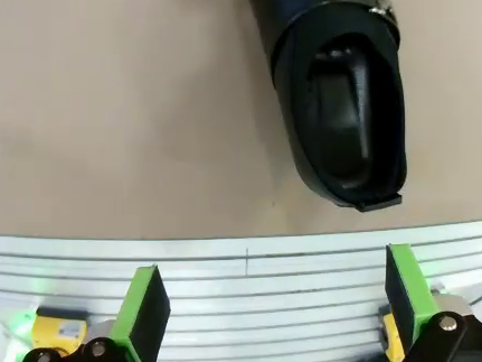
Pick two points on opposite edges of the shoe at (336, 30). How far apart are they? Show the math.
True span ≈ 7.4 cm
Endpoints: (265, 53), (392, 13)
Apparent span = √((392 − 265)² + (53 − 13)²) = 133 px
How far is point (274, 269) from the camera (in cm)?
51.1
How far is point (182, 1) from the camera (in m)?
0.26
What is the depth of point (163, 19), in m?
0.26
